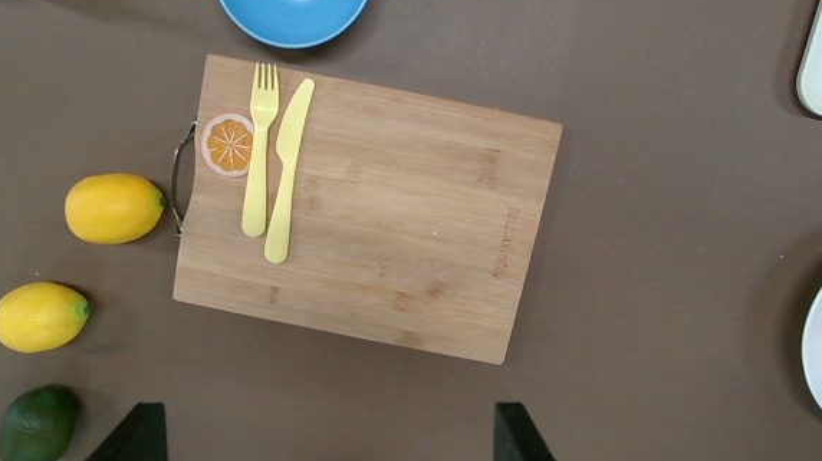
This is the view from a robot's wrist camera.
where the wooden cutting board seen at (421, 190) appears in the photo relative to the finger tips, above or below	above
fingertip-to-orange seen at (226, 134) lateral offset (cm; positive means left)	+11.8
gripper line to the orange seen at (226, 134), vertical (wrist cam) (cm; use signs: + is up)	+9.6
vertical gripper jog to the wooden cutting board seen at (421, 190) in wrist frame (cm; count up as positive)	+4.4
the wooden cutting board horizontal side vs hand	right
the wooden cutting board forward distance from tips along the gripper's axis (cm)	35.6
